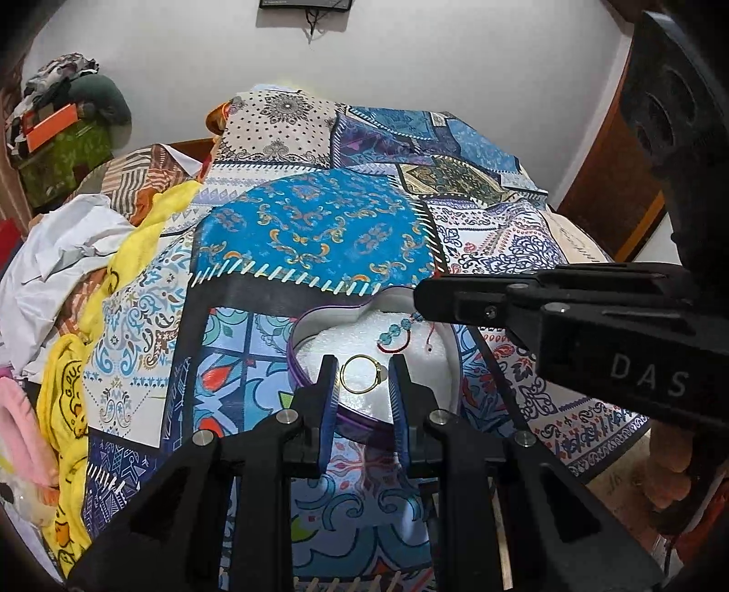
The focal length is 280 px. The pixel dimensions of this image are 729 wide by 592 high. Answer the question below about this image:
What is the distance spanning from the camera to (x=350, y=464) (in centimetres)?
13.1

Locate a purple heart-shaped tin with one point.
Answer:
[300, 359]

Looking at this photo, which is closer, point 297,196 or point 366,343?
point 366,343

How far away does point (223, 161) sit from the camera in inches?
16.67

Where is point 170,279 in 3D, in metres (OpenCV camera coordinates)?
(-0.156, -0.011, 0.185)

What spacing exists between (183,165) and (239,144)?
41.3 cm

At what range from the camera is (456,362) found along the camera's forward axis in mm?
153

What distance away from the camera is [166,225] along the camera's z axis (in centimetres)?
29.1

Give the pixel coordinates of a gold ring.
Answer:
(361, 373)

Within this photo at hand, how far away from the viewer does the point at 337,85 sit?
1.089 metres

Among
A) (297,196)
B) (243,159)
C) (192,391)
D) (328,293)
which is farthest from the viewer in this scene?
(243,159)

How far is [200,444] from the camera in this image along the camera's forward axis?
0.060 meters

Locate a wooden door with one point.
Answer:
(611, 190)

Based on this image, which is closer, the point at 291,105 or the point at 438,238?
the point at 438,238

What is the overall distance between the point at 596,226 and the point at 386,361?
210.2 cm

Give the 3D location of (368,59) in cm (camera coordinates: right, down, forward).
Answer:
(1.5, -112.4, 99.6)

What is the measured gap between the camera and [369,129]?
55.1 cm

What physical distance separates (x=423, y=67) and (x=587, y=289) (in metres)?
1.505

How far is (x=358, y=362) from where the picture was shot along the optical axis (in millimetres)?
154

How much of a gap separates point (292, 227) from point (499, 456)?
22.5 centimetres
